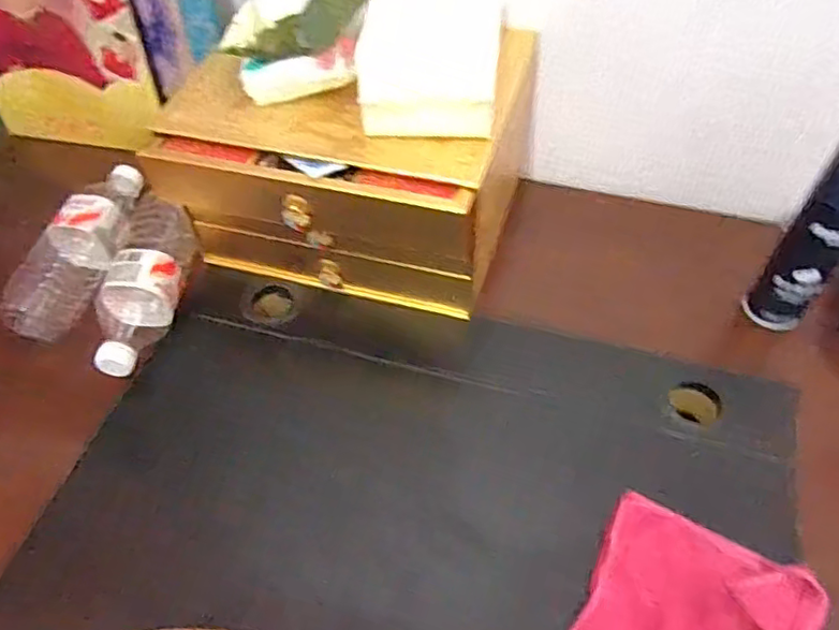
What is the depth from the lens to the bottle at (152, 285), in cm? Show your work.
Opposite edges: (179, 205), (103, 374)
Real span parallel to the image plane ~ 18.7 cm
Span in pixels = sqrt((179 - 103)**2 + (374 - 205)**2) = 185 px
Focal length ~ 630 px
Depth = focal length * real span / span in pixels = 630 * 18.7 / 185 = 63.7 cm
